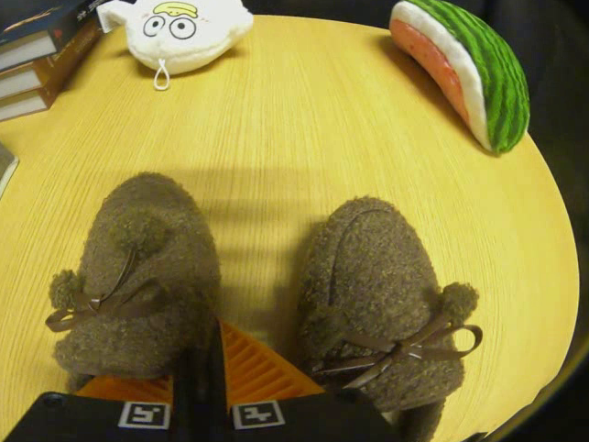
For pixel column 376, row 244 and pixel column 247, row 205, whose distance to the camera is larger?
pixel column 247, row 205
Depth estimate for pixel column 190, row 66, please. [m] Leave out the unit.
0.282
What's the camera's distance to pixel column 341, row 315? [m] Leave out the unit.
0.134
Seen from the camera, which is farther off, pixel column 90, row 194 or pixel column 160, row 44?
pixel column 160, row 44
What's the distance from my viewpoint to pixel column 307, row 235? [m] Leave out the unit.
0.214
